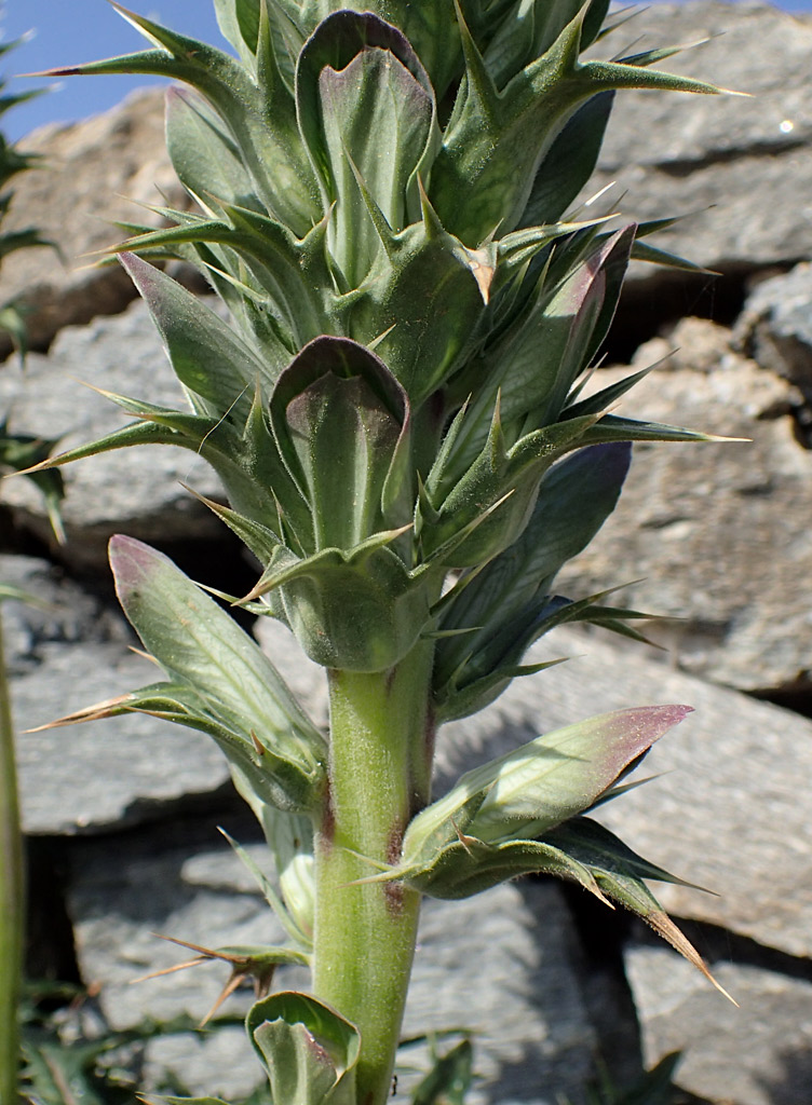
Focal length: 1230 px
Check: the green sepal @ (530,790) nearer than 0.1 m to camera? no
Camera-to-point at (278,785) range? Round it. 0.17 m
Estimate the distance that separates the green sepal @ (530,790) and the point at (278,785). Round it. 0.03 m
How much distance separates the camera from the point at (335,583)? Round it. 0.15 m
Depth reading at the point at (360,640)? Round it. 0.15 m
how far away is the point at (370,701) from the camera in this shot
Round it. 0.16 m
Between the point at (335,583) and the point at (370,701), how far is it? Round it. 0.02 m
